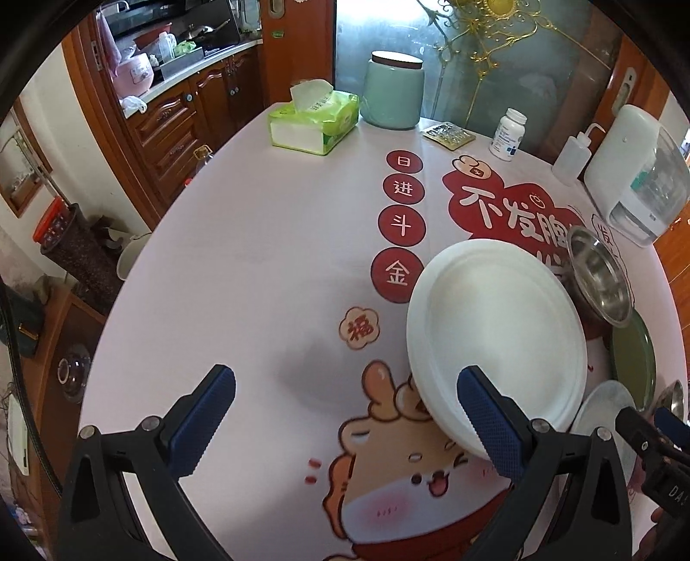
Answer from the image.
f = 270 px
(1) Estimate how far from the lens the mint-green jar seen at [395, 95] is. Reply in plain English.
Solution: Around 0.344 m.
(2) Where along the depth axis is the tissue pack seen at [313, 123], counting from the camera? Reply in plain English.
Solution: Maybe 0.309 m.
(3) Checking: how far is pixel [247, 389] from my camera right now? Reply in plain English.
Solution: Approximately 0.201 m.
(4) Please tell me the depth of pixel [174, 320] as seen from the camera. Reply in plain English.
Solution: 0.226 m, roughly.
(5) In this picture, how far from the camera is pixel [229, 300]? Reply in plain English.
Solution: The camera is 0.239 m from pixel [229, 300].
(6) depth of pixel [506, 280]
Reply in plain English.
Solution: The camera is 0.259 m from pixel [506, 280].
